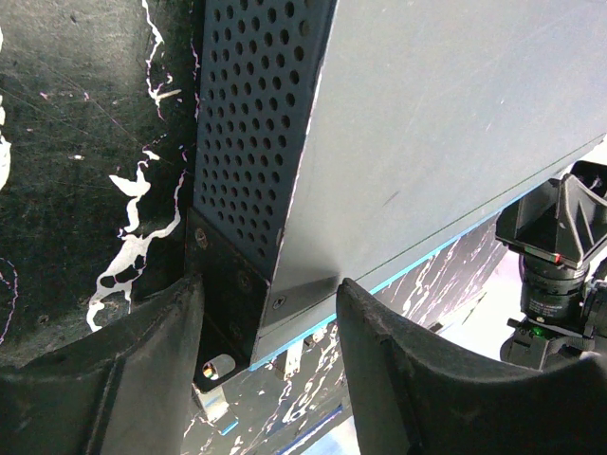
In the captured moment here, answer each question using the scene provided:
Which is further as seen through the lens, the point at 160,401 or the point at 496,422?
the point at 160,401

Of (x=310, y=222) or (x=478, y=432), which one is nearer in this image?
(x=478, y=432)

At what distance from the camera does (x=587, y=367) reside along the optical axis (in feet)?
0.12

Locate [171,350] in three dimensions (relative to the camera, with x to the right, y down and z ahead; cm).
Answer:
(-3.2, 3.0, 9.6)

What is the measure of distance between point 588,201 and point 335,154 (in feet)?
1.19

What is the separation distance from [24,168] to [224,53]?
0.184 ft

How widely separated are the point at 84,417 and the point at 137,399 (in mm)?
21

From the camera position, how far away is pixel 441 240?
0.22 metres

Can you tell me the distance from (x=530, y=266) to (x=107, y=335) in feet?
1.50

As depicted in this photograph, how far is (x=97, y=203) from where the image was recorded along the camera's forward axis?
112 millimetres

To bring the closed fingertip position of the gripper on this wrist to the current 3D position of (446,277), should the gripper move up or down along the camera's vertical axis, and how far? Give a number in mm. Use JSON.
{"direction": "down", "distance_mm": 41}

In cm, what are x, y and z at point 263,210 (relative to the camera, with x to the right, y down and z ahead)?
(-1.1, -0.4, 11.0)

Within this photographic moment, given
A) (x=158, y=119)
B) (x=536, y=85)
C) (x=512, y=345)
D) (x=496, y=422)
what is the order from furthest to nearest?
(x=512, y=345) → (x=536, y=85) → (x=158, y=119) → (x=496, y=422)

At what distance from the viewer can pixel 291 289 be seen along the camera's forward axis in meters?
0.13

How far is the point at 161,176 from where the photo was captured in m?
0.12

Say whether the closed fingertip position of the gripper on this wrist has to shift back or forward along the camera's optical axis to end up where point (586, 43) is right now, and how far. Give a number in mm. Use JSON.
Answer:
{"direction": "forward", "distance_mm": 55}

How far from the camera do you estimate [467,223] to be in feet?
0.78

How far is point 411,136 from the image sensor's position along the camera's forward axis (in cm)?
12.9

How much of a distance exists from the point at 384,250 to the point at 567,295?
1.248 feet

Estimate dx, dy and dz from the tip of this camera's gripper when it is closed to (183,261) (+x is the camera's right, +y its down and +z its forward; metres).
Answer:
(-0.033, -0.007, 0.003)

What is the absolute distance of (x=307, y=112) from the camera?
89 millimetres

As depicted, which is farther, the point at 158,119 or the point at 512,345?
the point at 512,345

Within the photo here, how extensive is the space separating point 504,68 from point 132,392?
0.513 feet

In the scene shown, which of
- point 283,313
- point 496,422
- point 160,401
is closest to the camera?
point 496,422

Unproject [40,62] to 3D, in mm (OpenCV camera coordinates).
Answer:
(-56, -35, 84)

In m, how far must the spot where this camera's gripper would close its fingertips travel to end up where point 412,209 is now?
0.06

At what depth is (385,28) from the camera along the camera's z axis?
0.297 feet
